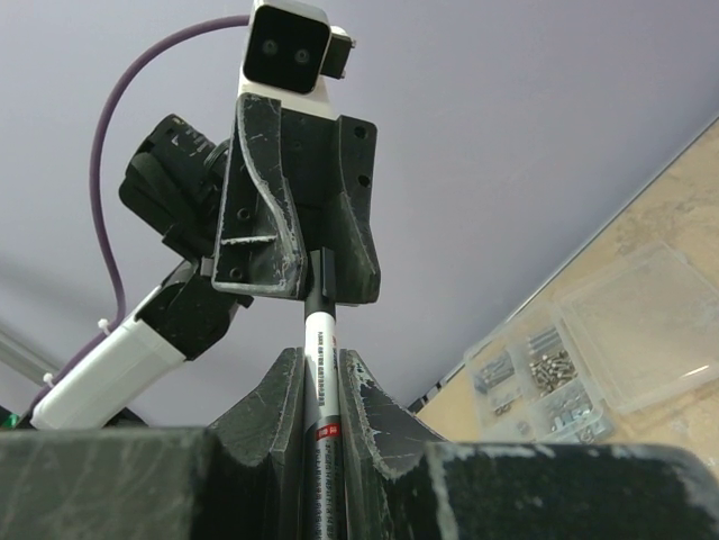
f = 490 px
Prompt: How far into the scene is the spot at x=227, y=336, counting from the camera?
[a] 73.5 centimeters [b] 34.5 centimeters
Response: a

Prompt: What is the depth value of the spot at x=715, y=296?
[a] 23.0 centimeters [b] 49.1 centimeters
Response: b

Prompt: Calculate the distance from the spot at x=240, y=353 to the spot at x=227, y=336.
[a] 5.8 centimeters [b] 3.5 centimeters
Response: b

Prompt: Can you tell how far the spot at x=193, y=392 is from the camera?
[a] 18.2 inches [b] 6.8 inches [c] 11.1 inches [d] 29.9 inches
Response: d

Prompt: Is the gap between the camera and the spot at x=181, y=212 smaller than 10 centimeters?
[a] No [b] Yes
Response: a

